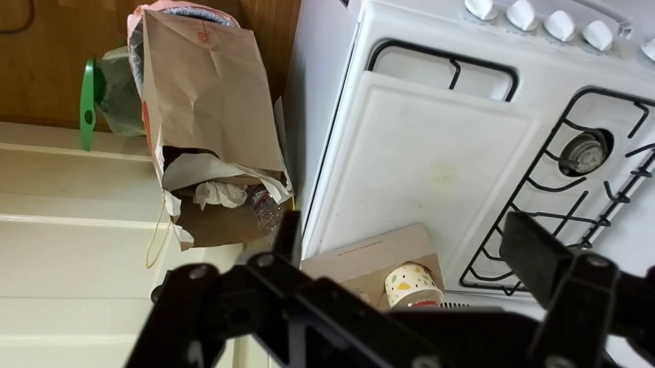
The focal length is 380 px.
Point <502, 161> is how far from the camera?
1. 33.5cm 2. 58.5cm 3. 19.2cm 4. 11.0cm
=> 2
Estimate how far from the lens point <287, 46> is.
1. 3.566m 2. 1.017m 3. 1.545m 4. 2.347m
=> 2
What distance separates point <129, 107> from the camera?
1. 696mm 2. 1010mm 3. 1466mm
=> 2
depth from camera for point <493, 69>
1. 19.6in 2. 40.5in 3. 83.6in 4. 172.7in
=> 1
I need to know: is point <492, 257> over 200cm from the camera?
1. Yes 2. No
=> 2
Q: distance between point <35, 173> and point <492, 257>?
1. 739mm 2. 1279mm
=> 2
